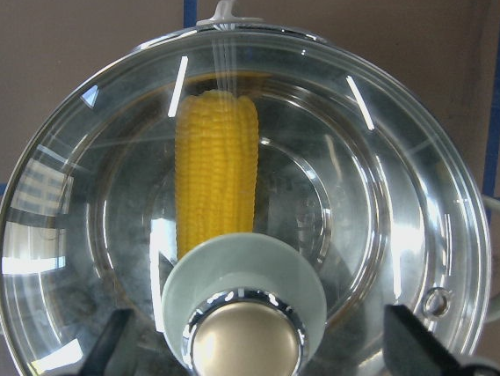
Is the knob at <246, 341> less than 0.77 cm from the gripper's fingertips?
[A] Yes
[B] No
B
